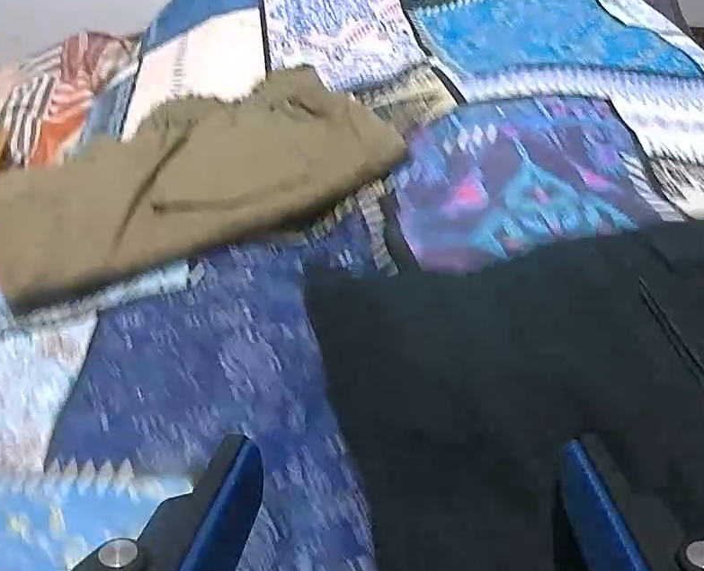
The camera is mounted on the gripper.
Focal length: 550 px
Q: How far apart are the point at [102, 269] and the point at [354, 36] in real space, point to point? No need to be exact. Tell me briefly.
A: It comes to 38 cm.
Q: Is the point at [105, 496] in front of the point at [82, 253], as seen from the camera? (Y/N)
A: Y
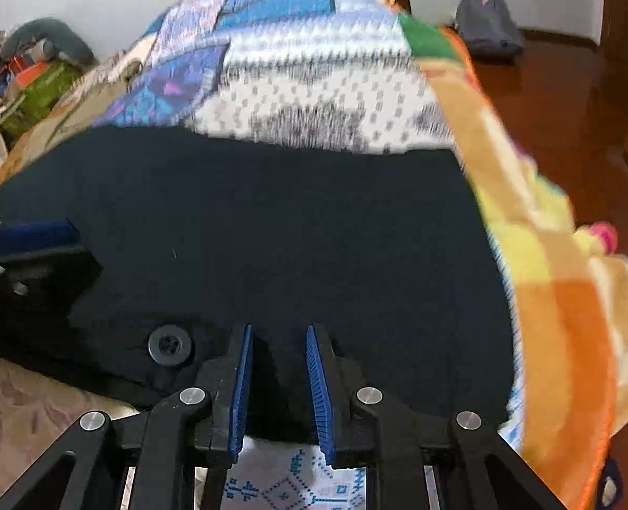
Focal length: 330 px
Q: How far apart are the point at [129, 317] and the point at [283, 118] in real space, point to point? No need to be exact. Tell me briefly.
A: It comes to 22 cm.
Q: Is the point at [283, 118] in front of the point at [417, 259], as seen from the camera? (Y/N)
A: N
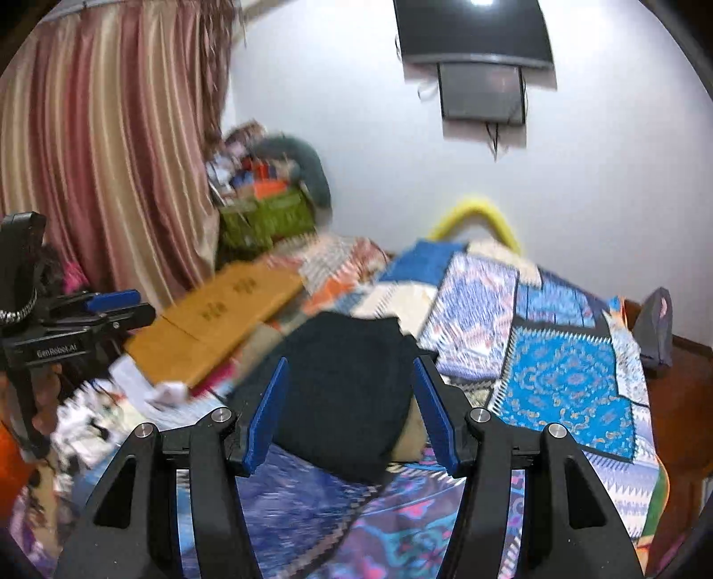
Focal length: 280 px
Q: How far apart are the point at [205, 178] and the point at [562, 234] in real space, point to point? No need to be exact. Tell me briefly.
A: It comes to 203 cm.
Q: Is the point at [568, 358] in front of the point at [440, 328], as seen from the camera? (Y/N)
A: Y
